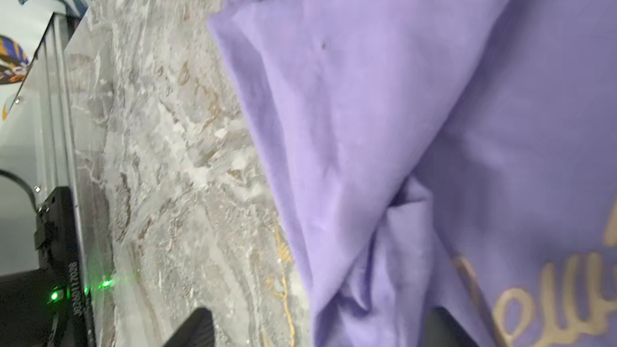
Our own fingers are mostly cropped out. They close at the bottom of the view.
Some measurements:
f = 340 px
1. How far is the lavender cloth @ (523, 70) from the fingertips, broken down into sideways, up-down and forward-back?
0.067 m to the right, 0.055 m up and 0.050 m forward
